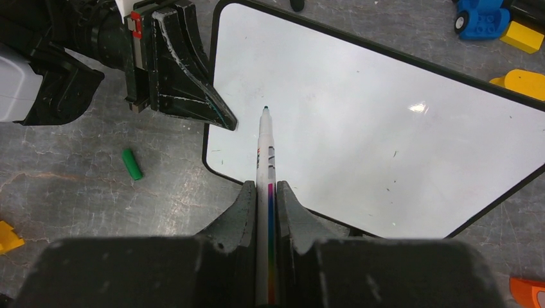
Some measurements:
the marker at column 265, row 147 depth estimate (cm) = 15.1
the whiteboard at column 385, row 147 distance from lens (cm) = 26.0
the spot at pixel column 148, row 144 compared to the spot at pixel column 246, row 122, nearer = spot at pixel column 246, row 122
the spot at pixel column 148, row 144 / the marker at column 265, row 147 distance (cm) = 27.7
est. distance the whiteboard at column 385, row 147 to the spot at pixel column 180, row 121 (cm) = 26.3
